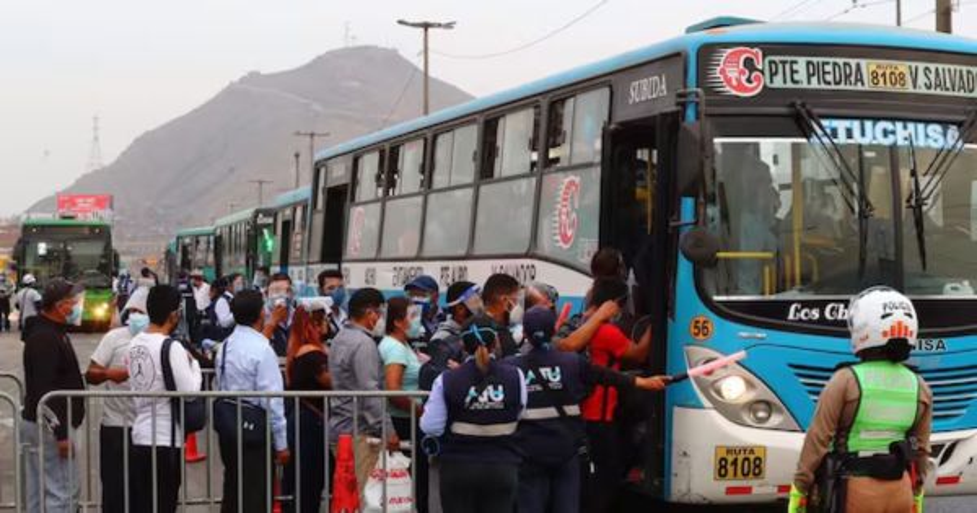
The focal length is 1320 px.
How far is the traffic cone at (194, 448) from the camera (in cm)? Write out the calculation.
Endpoints: (194, 433), (194, 463)
Real size ≈ 25.2 cm
Apparent size = 463 - 433 = 30 px
Depth = focal length × real size / apparent size = 1320 × 25.2 / 30 = 1108.8 cm
